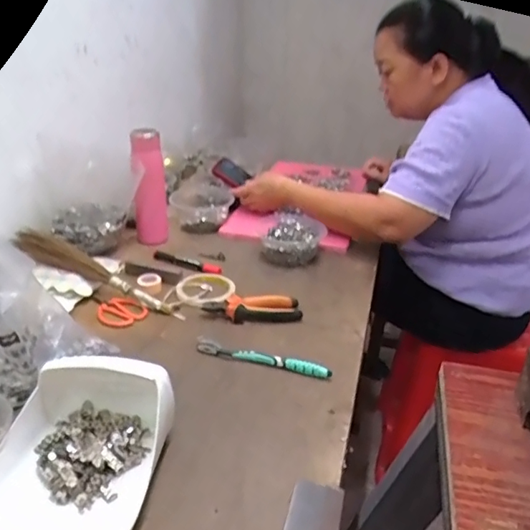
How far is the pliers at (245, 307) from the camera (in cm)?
80.6
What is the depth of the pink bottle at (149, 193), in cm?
99.6
